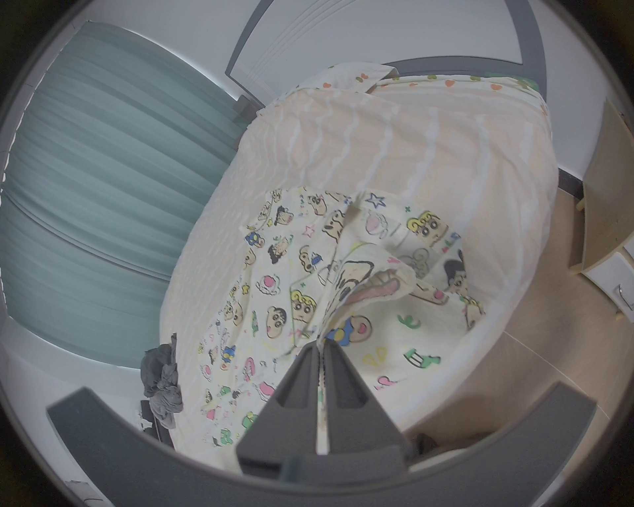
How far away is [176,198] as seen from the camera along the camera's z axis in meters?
1.152

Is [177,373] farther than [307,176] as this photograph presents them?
Yes

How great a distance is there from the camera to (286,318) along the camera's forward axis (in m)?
0.249

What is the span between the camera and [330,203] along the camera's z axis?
10.33 inches

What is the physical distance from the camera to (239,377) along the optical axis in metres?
0.266

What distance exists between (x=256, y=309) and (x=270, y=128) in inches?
19.09

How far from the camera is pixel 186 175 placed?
1.127 metres

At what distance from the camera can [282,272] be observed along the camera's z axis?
0.296m

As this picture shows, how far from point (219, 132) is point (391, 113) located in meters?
1.589

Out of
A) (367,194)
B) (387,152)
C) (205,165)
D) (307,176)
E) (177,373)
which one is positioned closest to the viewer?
(367,194)

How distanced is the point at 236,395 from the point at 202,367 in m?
0.223

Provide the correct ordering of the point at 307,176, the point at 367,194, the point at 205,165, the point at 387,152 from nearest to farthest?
1. the point at 367,194
2. the point at 387,152
3. the point at 307,176
4. the point at 205,165

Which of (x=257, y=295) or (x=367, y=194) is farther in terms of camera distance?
(x=257, y=295)

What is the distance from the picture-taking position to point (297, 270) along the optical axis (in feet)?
0.870

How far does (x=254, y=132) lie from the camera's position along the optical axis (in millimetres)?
546

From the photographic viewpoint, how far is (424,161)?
0.197 m

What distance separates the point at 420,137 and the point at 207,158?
1.592 meters

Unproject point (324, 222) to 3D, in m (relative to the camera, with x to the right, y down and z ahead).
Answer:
(0.012, -0.045, 0.245)

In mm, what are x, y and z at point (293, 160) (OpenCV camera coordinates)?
(-55, -222, 375)

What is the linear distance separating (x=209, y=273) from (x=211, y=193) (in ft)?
3.724

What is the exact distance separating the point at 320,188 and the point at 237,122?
62.26 inches

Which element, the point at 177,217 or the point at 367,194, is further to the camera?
the point at 177,217

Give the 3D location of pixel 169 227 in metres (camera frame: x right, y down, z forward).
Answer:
(-1.291, -0.229, 1.206)
